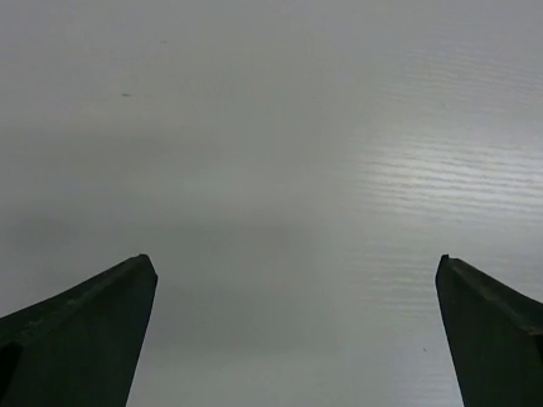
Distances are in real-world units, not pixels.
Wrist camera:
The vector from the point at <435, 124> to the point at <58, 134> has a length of 21cm.
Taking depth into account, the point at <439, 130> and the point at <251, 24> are 12cm apart.
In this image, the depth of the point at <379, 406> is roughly 28cm.
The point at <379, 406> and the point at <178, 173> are 17cm apart.
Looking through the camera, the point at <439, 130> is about 27cm away.
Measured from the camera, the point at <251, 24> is 27cm away.
